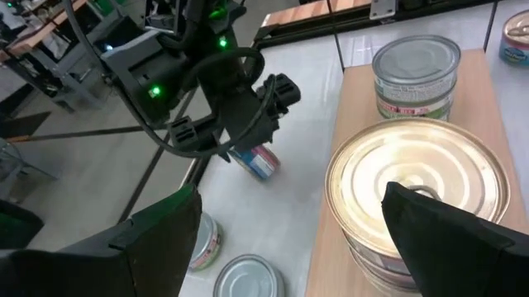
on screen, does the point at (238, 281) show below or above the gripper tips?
below
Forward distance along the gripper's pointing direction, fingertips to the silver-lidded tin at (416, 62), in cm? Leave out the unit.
20.9
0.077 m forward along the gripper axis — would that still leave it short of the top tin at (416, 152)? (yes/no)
no
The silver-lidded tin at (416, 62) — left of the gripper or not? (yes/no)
no
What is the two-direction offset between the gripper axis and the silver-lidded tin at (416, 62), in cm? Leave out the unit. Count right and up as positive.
[15.1, 4.8]
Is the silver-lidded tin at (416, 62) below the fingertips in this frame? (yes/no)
no
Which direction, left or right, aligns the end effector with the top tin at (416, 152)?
right
